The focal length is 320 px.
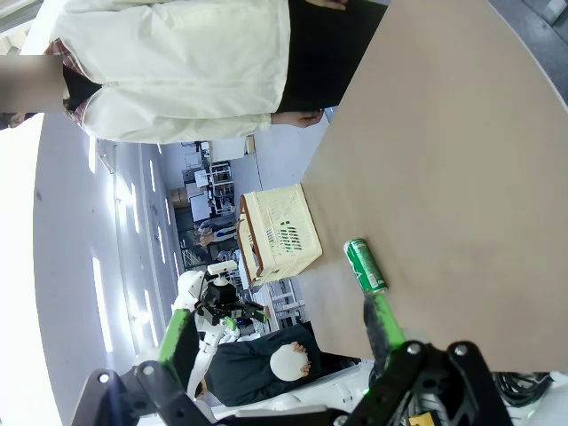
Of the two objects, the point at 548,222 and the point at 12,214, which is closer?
the point at 548,222

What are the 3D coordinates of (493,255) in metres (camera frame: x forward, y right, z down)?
(0.366, 0.286, 0.045)

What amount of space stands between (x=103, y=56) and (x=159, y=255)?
4.49 m

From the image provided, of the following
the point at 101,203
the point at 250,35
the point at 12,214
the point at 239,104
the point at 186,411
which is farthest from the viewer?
the point at 101,203

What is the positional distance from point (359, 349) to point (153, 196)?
185.91 inches

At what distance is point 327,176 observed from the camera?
848 millimetres

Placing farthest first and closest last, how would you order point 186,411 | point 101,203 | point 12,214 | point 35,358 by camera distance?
1. point 101,203
2. point 12,214
3. point 35,358
4. point 186,411

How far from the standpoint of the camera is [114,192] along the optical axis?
14.704 feet

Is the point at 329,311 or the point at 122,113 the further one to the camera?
the point at 329,311

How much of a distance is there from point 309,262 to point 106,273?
10.669 feet

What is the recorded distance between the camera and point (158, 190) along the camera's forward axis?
4.97 meters

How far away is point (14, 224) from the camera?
183.2cm

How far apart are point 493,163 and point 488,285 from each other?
171mm

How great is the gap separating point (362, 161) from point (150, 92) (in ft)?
1.59

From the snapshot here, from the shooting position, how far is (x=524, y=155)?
29.1 centimetres

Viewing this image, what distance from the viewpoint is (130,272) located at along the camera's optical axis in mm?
4145

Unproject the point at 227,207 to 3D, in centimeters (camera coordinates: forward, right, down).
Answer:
(518.7, -92.7, -23.8)

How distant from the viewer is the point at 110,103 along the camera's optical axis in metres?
0.60

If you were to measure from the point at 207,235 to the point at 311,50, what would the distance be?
4.59 metres

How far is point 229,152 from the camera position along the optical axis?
4.87m

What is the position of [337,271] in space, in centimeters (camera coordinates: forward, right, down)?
(91.3, 15.7, 14.5)

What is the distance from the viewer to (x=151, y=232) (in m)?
4.66

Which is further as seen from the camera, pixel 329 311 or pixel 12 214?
pixel 12 214
